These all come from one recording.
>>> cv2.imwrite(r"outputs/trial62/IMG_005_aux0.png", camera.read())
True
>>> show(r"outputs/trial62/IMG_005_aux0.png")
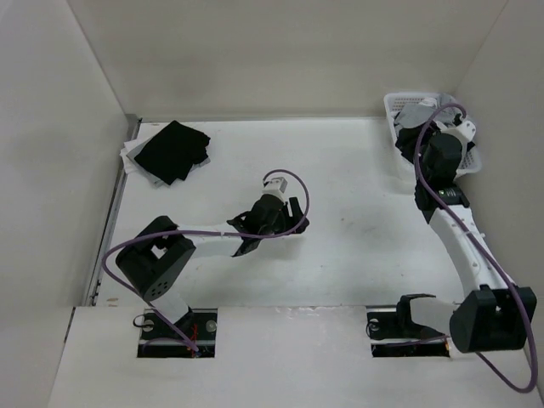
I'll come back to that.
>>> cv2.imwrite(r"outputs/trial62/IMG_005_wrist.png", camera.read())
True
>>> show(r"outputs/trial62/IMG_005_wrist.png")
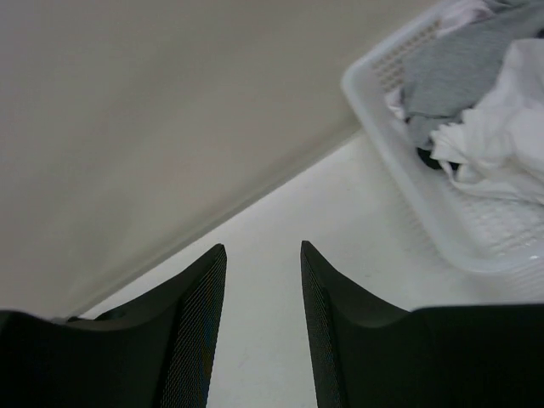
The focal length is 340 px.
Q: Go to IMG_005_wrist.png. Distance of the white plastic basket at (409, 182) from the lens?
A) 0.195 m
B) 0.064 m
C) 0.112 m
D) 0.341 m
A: D) 0.341 m
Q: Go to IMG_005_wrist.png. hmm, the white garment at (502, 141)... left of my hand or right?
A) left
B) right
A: B) right
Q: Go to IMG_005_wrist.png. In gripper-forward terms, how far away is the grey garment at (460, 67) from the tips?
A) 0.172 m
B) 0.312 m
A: B) 0.312 m
